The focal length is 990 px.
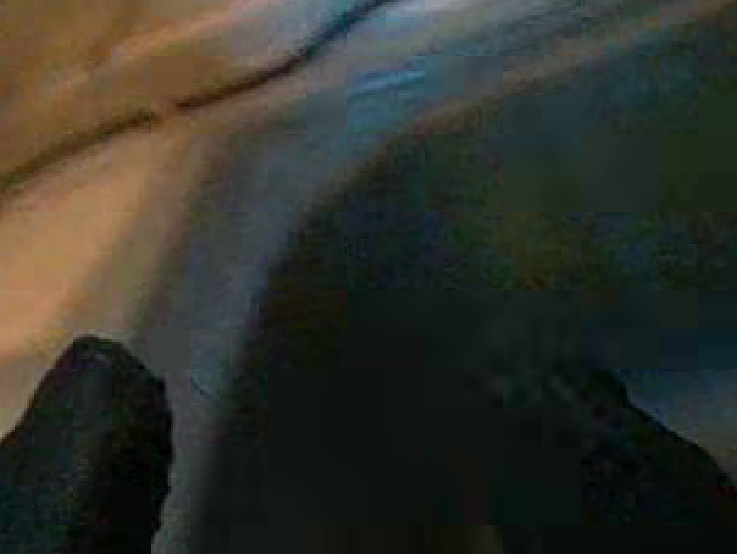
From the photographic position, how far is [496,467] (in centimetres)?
9.8

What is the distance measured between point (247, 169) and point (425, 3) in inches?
4.43

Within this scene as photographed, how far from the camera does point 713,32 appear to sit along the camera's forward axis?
0.978 feet

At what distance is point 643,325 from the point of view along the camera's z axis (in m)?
0.330

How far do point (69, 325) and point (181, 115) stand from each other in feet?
0.495

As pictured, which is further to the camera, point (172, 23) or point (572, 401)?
point (172, 23)

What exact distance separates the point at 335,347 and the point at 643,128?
4.64 inches

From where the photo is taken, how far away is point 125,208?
339 mm

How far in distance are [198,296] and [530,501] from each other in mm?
179

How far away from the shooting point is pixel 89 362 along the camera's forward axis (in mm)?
91

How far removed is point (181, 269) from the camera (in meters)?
0.277

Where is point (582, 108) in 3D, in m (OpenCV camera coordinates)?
(0.064, -0.051, 0.306)

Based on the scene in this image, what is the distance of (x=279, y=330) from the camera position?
0.838 feet

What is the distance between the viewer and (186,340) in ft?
0.781

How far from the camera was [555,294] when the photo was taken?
32.2cm

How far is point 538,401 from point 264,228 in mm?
197

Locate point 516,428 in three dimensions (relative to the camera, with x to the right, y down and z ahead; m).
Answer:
(0.014, 0.014, 0.093)

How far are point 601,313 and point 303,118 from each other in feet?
0.399

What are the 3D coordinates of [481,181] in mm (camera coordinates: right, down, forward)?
(34, -30, 309)
